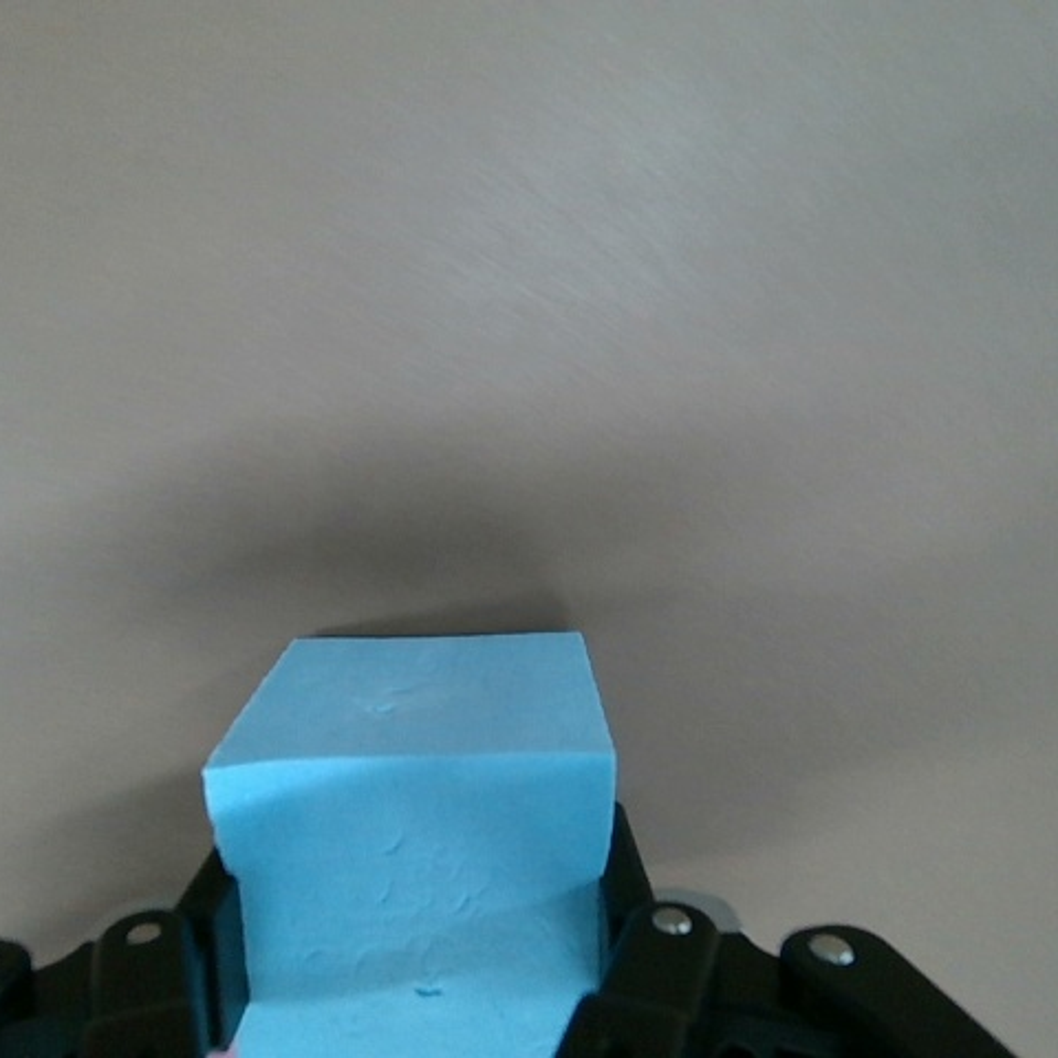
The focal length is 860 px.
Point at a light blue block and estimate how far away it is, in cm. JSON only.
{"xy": [408, 792], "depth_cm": 12.2}
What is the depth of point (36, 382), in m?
0.168
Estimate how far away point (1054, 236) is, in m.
0.159
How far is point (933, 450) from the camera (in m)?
0.166
